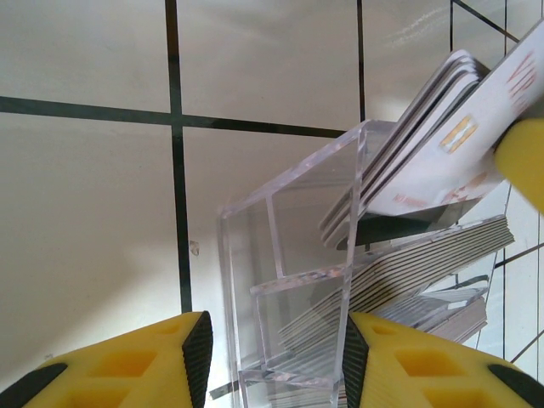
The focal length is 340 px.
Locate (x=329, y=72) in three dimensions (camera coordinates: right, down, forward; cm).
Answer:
(2.8, -6.3, 15.7)

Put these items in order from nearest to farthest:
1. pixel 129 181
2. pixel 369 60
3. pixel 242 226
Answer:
pixel 129 181, pixel 242 226, pixel 369 60

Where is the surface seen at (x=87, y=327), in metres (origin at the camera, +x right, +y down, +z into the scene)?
(-0.054, 0.036, 0.099)

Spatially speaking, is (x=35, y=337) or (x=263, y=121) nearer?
(x=35, y=337)

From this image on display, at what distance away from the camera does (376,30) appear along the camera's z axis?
178 mm

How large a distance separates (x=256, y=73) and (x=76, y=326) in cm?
10.7

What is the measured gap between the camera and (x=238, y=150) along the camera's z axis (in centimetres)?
12.8

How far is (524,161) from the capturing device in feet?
0.305

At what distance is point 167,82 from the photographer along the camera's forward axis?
0.111 metres

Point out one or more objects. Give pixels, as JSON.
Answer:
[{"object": "clear box", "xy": [289, 280]}]

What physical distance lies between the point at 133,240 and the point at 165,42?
66 mm

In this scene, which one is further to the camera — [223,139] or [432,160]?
[223,139]

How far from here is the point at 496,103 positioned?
0.275ft

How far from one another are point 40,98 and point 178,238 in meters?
0.057

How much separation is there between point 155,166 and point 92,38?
0.041 m

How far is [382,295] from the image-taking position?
0.304ft

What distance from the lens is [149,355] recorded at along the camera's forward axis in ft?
0.230

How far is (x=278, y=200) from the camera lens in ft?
0.460
